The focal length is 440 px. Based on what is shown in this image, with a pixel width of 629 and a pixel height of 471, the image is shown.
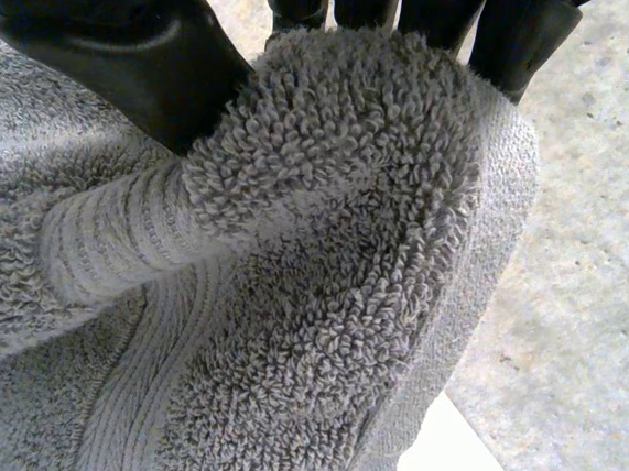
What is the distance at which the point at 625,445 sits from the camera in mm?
567

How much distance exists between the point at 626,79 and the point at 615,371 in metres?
0.366

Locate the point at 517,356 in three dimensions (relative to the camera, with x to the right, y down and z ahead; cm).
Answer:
(28.5, 17.0, 61.7)

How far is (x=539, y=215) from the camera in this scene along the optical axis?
58.5 centimetres

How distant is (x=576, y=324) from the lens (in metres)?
0.579

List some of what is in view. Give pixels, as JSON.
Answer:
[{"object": "towel", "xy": [331, 241]}]

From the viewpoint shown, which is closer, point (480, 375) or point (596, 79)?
point (596, 79)

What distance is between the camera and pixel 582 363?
58.0 centimetres

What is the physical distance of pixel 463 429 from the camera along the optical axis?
2.075 feet

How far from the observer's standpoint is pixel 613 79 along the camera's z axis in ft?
1.743

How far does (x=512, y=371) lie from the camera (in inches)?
24.46

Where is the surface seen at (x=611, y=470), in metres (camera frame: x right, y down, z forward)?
(0.388, 0.307, 0.578)

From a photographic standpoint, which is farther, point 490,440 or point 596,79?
point 490,440

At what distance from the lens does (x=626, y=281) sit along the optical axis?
54.8 cm

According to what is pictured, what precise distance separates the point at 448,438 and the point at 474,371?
0.357 feet

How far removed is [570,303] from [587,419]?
6.21 inches

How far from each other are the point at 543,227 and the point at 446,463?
32.9 cm
